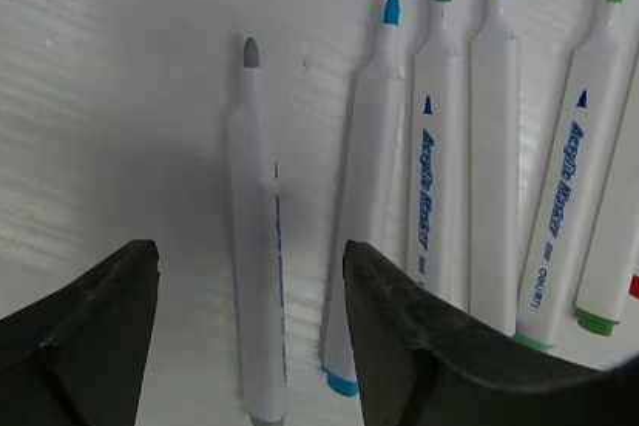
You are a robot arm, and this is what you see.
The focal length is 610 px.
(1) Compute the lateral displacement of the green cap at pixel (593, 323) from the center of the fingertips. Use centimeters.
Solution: Right by 10.6 cm
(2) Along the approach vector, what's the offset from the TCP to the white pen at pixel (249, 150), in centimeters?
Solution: 2.6 cm
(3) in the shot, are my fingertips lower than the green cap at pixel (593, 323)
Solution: No
